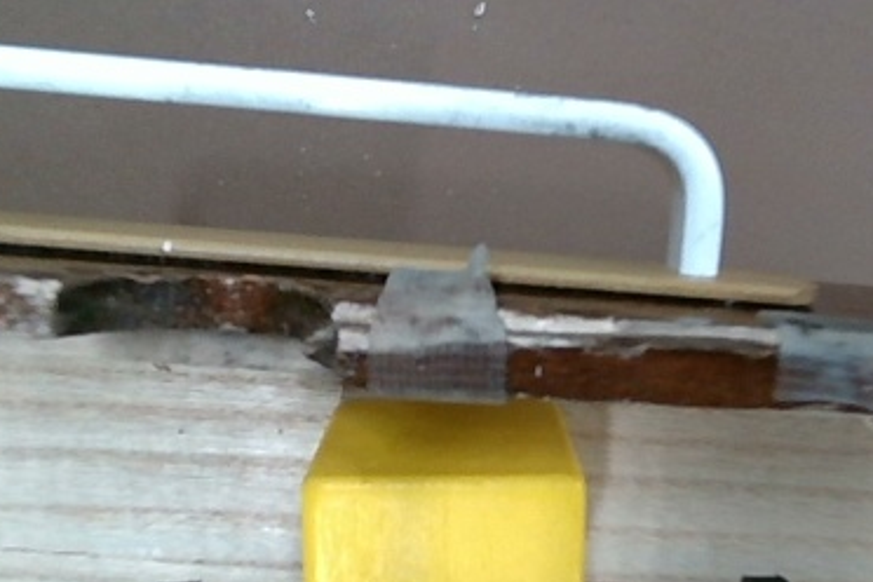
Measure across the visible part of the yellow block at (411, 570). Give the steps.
True size ≈ 4.6 cm
Endpoints: (306, 570), (583, 570)
Size in the image = 583 - 306 = 277 px
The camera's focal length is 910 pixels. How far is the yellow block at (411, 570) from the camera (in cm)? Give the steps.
Depth = focal length · true size / size in the image = 910 · 4.6 / 277 = 15.1 cm
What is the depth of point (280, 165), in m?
0.299
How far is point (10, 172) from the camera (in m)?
0.295
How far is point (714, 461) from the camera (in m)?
0.202
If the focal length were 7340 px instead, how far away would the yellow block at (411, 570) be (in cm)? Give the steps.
Depth = focal length · true size / size in the image = 7340 · 4.6 / 277 = 121.9 cm
